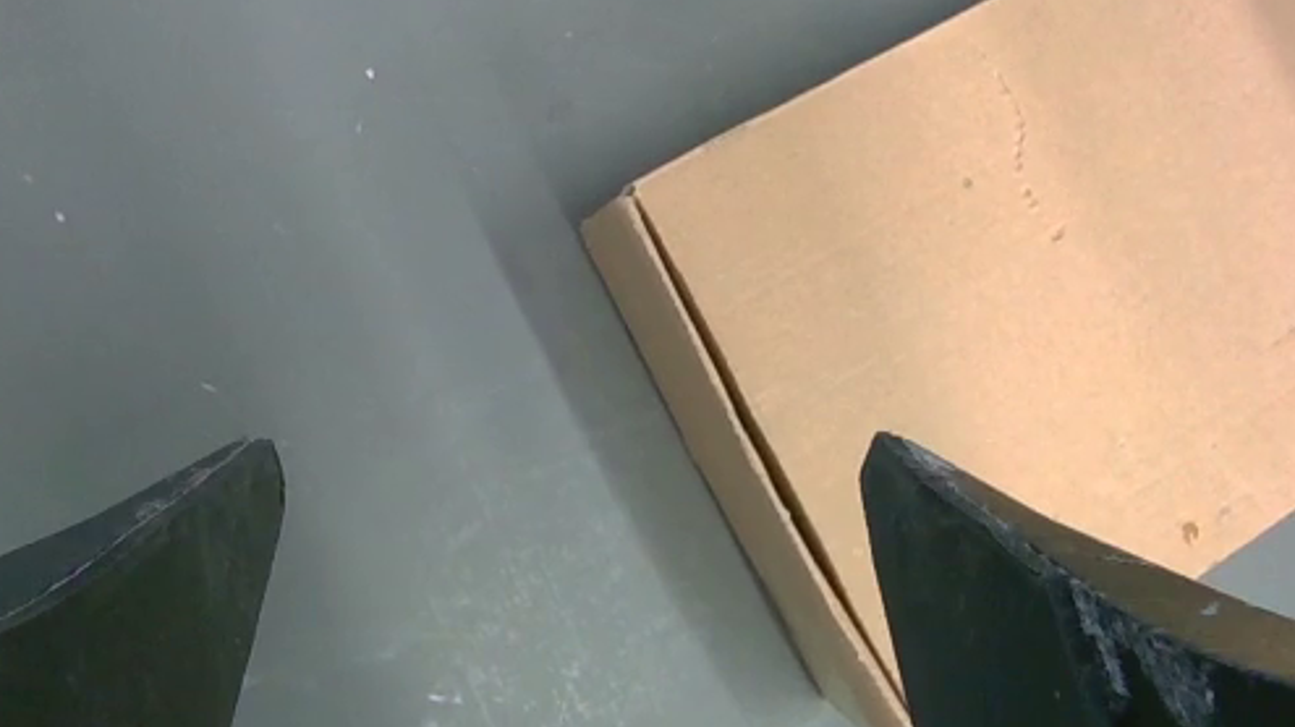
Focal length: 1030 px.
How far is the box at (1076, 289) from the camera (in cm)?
31.0
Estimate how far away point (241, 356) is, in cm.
31.8
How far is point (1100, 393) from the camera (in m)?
0.303
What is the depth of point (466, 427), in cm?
32.9
